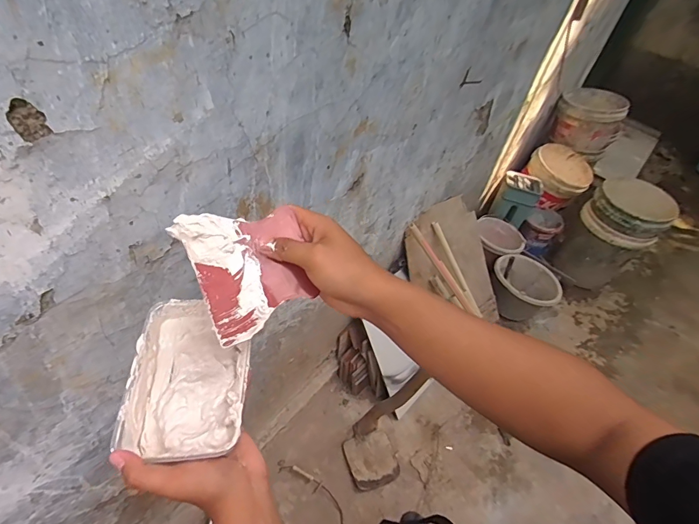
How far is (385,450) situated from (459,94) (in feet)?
3.96

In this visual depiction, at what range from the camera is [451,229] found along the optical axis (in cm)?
165.1

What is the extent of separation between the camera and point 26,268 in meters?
0.39

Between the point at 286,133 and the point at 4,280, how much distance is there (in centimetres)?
40.4

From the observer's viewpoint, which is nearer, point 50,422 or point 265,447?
point 50,422

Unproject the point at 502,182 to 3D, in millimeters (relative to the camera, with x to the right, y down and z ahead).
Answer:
(823, -433, 2266)

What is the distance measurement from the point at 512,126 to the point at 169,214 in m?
1.84

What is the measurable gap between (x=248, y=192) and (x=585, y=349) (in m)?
1.98

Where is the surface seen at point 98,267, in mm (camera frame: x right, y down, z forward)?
(-302, 6, 458)

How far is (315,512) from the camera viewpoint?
1.30 m

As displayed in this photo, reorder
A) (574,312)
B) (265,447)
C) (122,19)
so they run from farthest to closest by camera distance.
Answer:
(574,312) → (265,447) → (122,19)

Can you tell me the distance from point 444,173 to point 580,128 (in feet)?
4.67

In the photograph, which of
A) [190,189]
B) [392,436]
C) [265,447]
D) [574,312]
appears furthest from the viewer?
[574,312]

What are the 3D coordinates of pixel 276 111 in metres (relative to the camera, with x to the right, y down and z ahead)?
(-0.106, -0.215, 0.566)

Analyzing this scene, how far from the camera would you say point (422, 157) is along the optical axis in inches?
45.99

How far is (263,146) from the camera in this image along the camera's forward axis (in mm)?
583

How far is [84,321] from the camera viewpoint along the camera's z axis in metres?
0.48

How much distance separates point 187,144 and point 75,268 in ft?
0.63

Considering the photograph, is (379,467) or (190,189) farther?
(379,467)

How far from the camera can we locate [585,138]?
94.48 inches

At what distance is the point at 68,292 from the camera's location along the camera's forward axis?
442 millimetres

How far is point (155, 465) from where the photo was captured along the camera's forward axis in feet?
1.08
